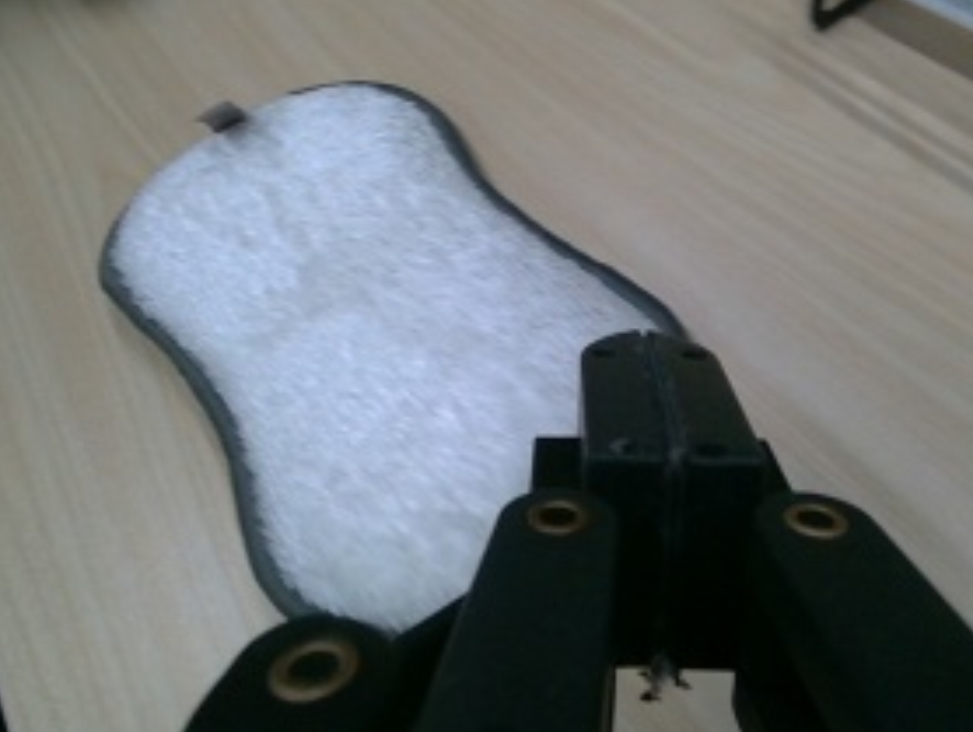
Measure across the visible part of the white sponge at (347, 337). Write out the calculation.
True size ≈ 9.0 cm
Edge pixels: (231, 471), (482, 183)
Size in pixels = √((482 − 231)² + (471 − 183)²) = 382 px
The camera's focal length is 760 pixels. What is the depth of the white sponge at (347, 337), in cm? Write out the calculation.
Depth = focal length × true size / size in pixels = 760 × 9.0 / 382 = 17.9 cm
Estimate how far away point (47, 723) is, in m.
0.150
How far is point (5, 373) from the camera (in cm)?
20.0
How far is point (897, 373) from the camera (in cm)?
16.3
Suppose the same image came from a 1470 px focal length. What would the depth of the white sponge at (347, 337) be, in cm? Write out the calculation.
Depth = focal length × true size / size in pixels = 1470 × 9.0 / 382 = 34.6 cm
